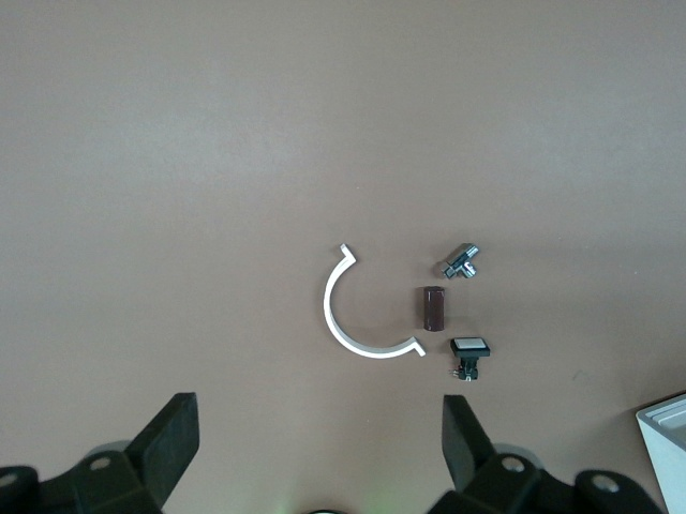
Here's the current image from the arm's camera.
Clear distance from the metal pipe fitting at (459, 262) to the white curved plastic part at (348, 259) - 9cm
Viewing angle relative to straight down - 10 deg
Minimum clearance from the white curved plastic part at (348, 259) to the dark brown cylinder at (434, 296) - 2cm
